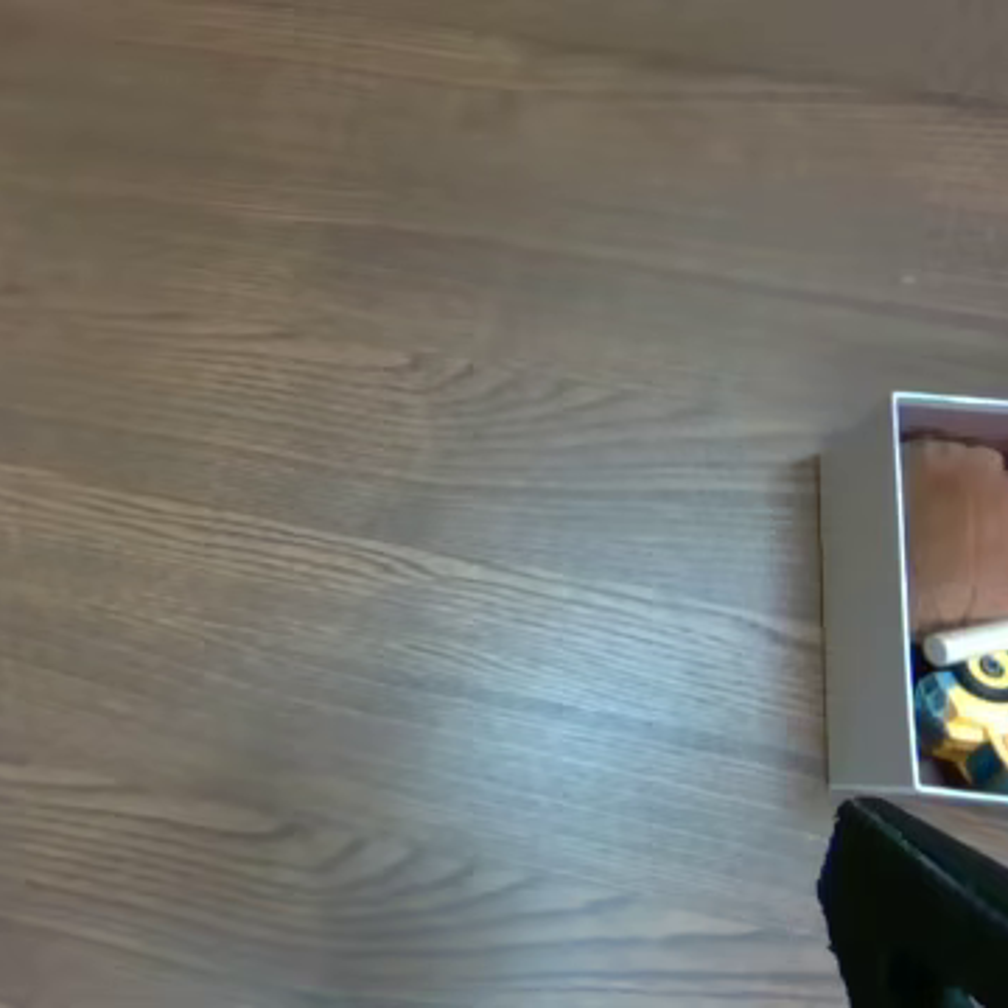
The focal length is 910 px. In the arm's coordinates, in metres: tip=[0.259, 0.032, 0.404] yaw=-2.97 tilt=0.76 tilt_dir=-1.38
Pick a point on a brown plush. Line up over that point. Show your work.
Brown plush: at (964, 533)
Going straight down, the gripper lands at: (399, 797)
Error right in the image: about 0.275 m
Error up in the image: about 0.126 m
Image right, in the arm's axes = (cos(yaw), sin(yaw)) = (cos(-2.97), sin(-2.97)) = (-0.985, -0.171)
Image up, in the arm's axes = (-sin(yaw), cos(yaw)) = (0.171, -0.985)
Move = error right * image right + error up * image up = 0.275 * (-0.985, -0.171) + 0.126 * (0.171, -0.985) = (-0.249, -0.171) m
Target = tip + move = (0.259, 0.032) + (-0.249, -0.171) = (0.010, -0.139) m
Distance to move = sqrt((-0.249)^2 + (-0.171)^2) = 0.302 m
Lined up before the move (within 0.02 m)? 0.302 >= 0.02, so no
